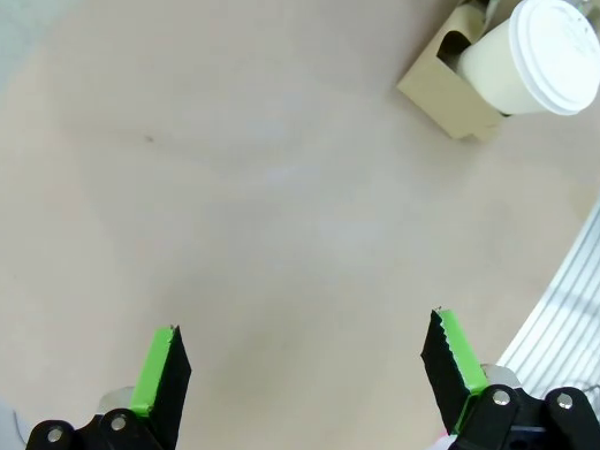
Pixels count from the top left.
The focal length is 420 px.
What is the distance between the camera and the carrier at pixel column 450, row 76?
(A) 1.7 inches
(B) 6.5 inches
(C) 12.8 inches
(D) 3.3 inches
(C) 12.8 inches
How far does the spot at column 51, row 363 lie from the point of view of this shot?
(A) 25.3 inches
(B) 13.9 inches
(B) 13.9 inches
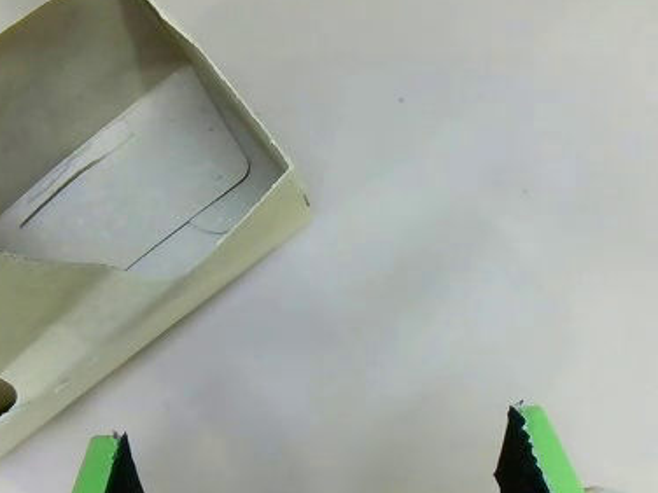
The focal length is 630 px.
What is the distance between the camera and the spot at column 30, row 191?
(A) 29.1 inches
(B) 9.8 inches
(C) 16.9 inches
(B) 9.8 inches
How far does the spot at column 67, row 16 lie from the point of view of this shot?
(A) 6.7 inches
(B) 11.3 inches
(A) 6.7 inches
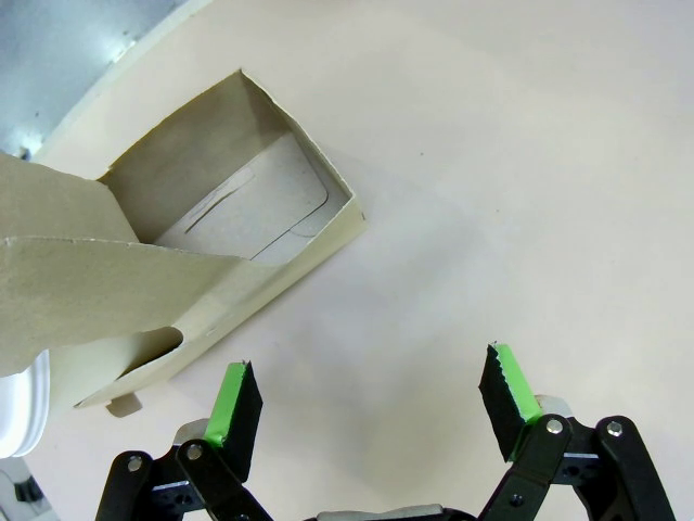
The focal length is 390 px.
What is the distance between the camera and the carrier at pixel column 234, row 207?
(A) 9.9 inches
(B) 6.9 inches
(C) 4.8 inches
(A) 9.9 inches
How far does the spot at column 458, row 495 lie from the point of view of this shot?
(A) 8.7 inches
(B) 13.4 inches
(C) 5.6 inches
(A) 8.7 inches
